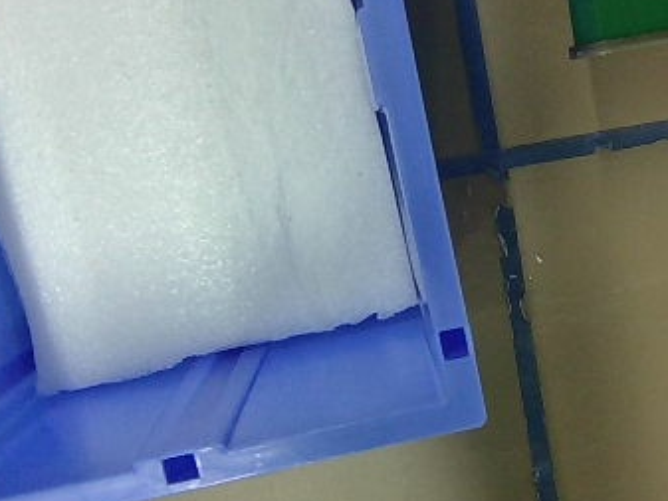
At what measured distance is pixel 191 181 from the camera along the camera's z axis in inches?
15.55

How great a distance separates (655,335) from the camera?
1.430 ft

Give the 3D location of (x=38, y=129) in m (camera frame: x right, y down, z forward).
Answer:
(-0.119, -0.049, 0.393)

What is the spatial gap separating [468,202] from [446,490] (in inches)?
5.64

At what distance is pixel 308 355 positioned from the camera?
0.387 meters

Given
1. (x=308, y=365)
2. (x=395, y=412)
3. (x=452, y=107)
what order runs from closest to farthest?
(x=395, y=412), (x=308, y=365), (x=452, y=107)

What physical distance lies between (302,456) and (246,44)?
174mm

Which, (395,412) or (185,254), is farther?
(185,254)

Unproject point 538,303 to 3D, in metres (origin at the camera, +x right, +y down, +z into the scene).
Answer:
(0.098, 0.026, 0.435)

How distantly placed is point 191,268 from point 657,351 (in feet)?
0.739

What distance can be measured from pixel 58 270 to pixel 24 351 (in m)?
0.041

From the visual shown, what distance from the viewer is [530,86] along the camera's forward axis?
0.420m

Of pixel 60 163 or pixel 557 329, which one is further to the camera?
pixel 557 329

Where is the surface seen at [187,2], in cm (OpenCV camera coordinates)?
(-5.8, -10.0, 38.5)

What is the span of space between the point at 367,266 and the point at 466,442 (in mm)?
113

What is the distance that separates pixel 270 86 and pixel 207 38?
3.1 centimetres

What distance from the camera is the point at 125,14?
38.6cm

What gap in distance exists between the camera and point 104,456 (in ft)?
1.084

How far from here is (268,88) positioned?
1.275 feet

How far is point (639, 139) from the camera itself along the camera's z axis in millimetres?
422

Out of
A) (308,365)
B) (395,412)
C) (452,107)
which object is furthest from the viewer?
(452,107)

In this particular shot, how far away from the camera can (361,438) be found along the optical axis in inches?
11.92

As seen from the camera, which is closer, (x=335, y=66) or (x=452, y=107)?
(x=335, y=66)
